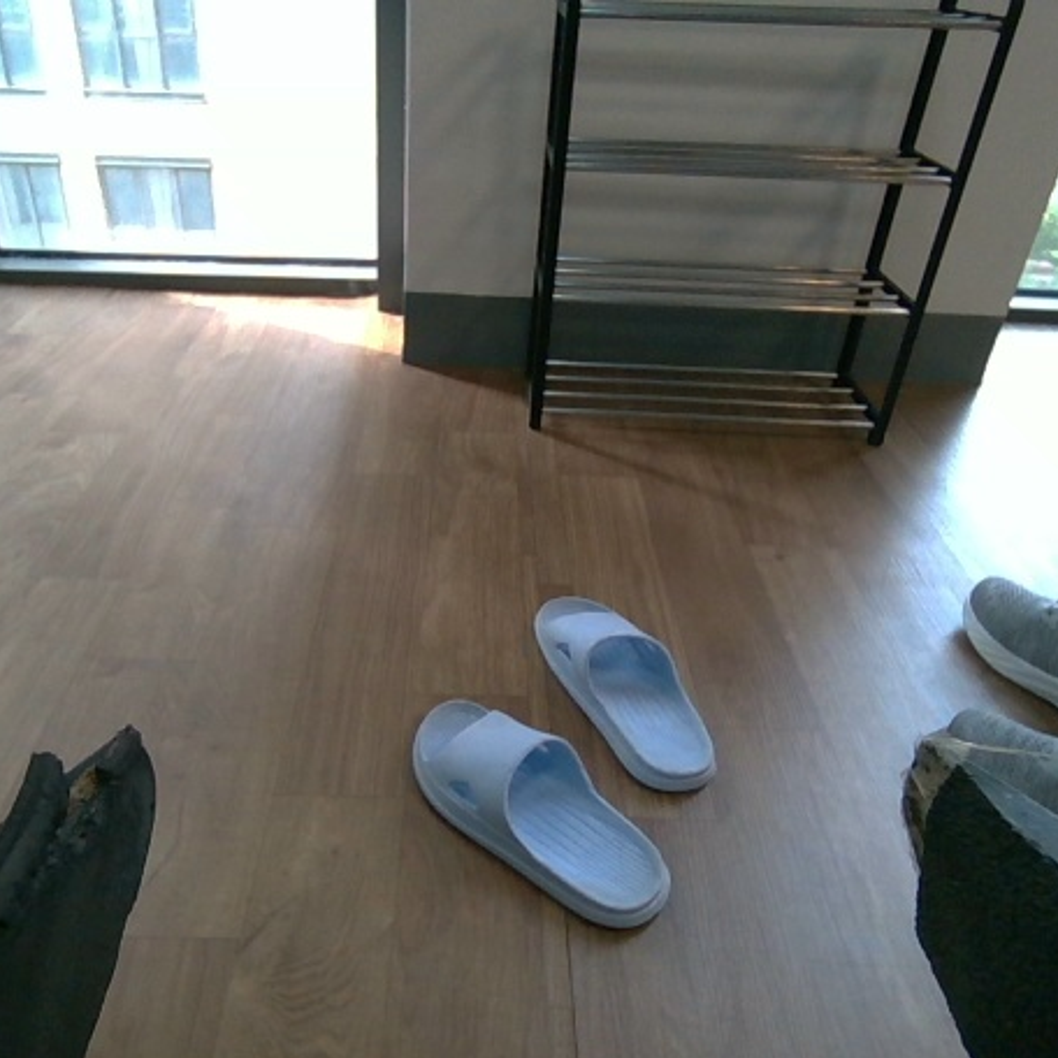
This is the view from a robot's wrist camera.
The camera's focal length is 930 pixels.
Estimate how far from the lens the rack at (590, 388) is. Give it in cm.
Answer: 141.7cm
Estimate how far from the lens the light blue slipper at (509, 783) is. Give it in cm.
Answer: 69.4cm
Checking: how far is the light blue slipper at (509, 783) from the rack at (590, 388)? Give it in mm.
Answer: 864mm
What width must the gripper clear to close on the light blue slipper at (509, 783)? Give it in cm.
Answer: 9.7cm
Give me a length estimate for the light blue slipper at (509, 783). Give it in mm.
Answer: 234mm
